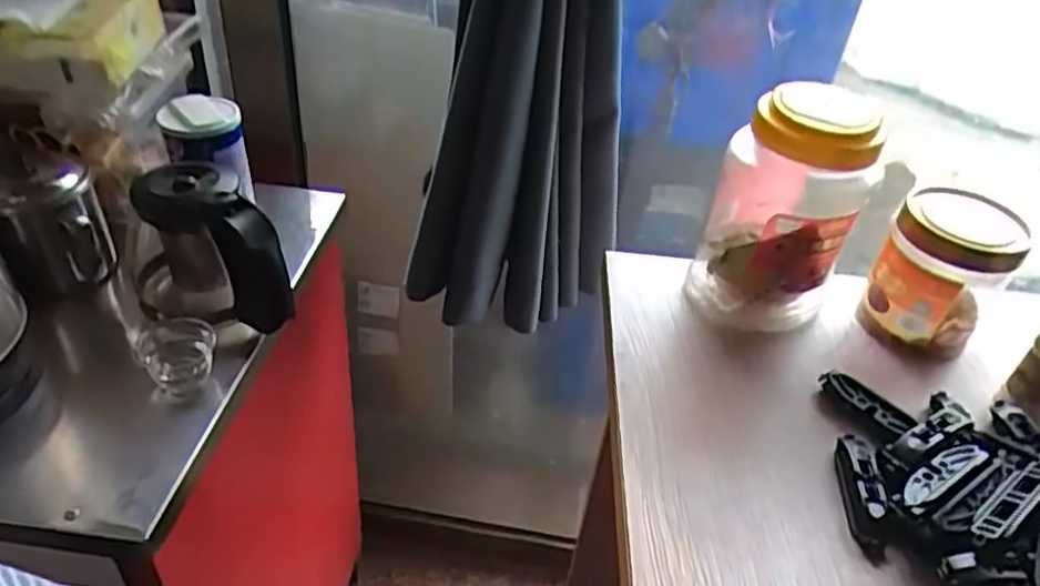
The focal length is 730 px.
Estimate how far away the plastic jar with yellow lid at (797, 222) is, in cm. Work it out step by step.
Endpoints: (829, 84), (748, 330)
Physical size ≈ 19.4 cm
Size in pixels = √((829 - 748)² + (330 - 84)²) = 259 px
Depth = focal length · physical size / size in pixels = 730 · 19.4 / 259 = 54.7 cm
